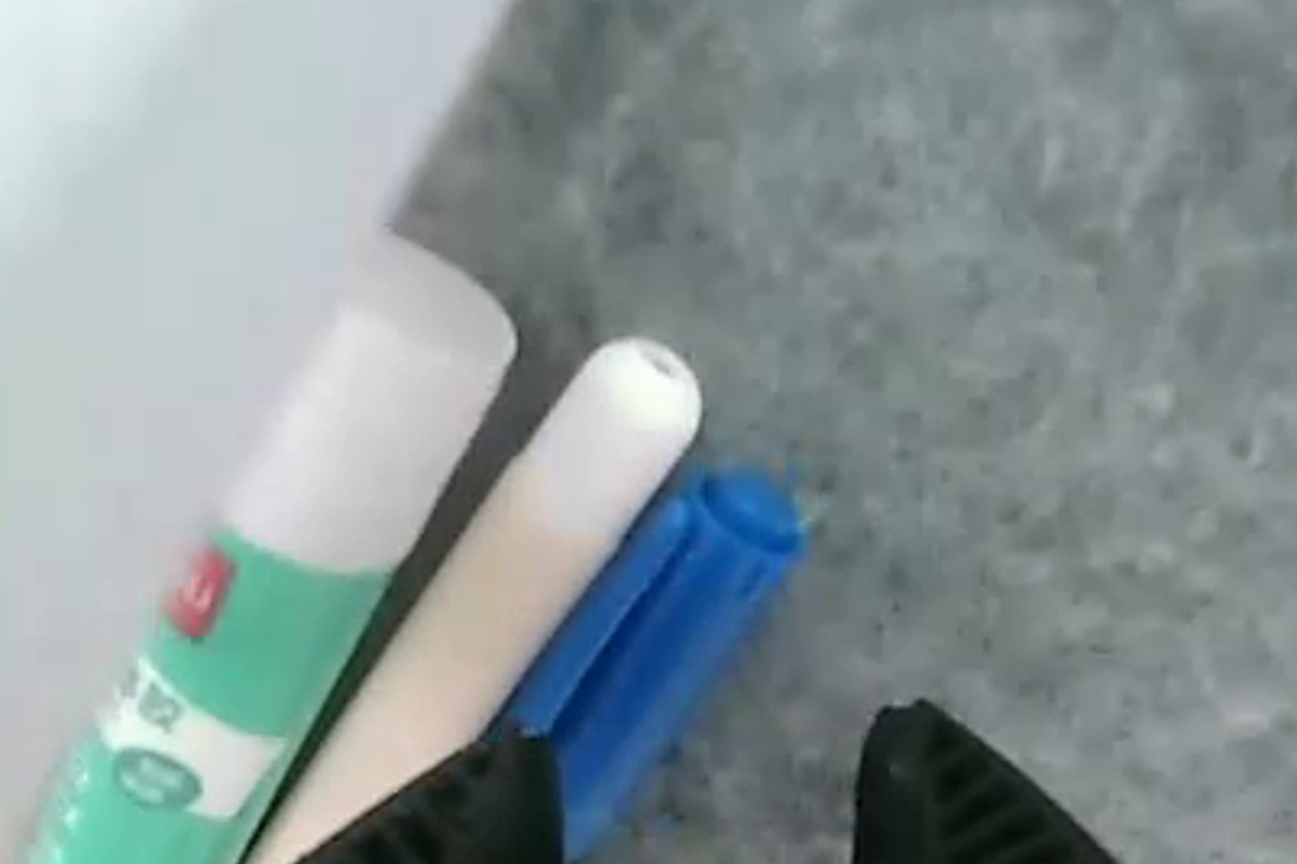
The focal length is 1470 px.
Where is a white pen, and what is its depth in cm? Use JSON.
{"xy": [544, 525], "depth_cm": 12.8}
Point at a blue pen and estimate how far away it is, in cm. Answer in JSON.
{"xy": [658, 635], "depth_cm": 13.5}
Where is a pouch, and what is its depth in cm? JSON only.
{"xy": [14, 169], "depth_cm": 11.7}
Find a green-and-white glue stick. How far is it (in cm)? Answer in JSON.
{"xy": [240, 687], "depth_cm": 12.6}
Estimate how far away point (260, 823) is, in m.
0.144
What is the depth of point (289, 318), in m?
0.122
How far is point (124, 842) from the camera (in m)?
0.132
